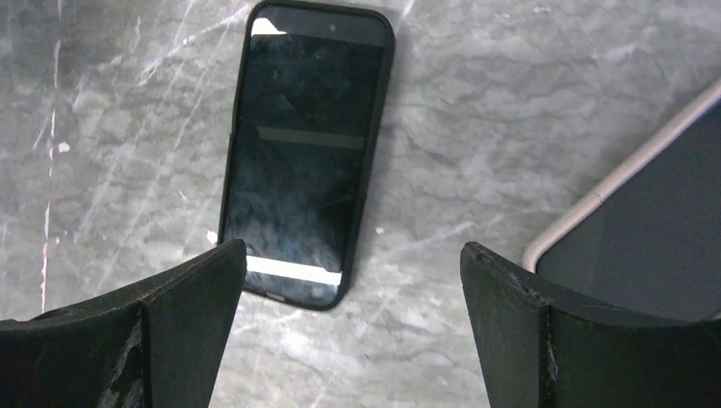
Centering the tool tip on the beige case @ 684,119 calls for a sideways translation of 0.138 m to the right.
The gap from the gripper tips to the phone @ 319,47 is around 0.099 m.
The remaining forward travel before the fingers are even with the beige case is 0.044 m.
